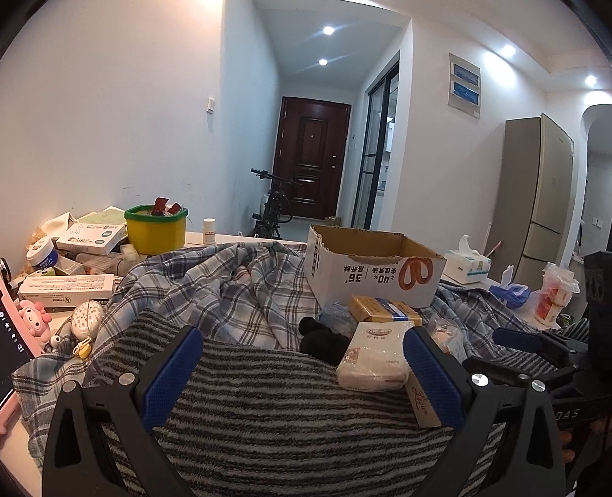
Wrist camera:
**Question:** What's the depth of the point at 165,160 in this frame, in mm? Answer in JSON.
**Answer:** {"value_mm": 876}

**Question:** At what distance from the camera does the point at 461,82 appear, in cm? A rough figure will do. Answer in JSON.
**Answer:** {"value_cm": 124}

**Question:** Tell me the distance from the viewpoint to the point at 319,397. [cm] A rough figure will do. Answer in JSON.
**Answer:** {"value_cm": 15}

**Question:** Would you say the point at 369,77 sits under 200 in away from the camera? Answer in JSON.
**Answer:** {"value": true}

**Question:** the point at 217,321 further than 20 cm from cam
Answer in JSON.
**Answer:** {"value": true}

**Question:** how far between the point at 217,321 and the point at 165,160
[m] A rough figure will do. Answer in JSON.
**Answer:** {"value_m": 0.93}

